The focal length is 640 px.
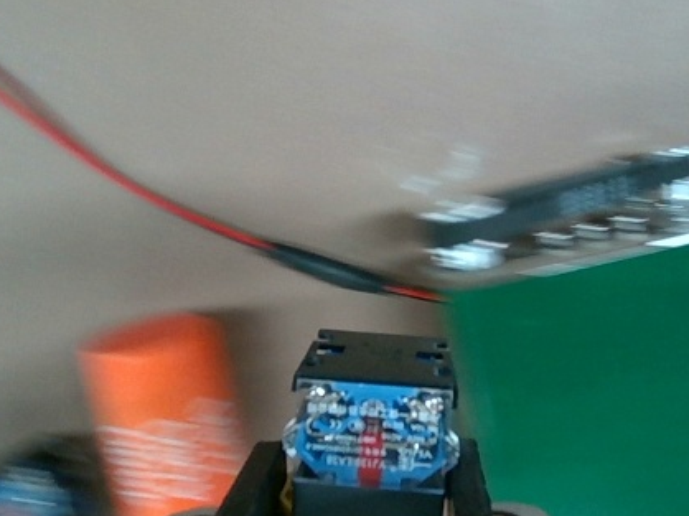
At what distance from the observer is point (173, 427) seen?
0.847ft

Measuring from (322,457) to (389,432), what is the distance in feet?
0.05

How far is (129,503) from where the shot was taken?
0.893 ft

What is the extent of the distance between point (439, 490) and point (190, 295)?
0.585 ft

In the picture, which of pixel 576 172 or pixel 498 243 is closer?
pixel 498 243

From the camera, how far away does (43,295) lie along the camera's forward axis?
28.4 centimetres

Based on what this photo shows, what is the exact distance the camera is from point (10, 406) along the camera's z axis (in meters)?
0.30

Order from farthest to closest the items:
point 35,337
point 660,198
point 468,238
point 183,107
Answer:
1. point 35,337
2. point 183,107
3. point 660,198
4. point 468,238

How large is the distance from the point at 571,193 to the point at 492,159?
5.6 cm

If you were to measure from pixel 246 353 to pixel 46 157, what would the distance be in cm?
11.7

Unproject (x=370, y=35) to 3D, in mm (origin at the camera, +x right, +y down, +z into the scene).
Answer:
(11, -93, 264)

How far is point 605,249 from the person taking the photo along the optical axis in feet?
0.74

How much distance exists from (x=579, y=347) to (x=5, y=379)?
24.2 centimetres

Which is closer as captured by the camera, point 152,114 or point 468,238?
point 468,238

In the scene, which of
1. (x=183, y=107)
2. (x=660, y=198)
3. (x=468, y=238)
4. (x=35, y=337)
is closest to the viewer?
(x=468, y=238)

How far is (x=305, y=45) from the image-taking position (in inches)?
10.38

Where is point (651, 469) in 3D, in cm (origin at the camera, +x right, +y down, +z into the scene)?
(12.1, 8.3, 24.3)

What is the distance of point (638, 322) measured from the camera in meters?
0.23

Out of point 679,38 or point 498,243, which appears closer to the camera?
point 498,243

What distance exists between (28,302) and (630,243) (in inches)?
9.71

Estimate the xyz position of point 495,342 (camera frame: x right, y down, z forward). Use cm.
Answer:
(5.5, 3.1, 23.0)

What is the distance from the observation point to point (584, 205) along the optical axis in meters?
0.23

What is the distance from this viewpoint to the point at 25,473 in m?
0.28
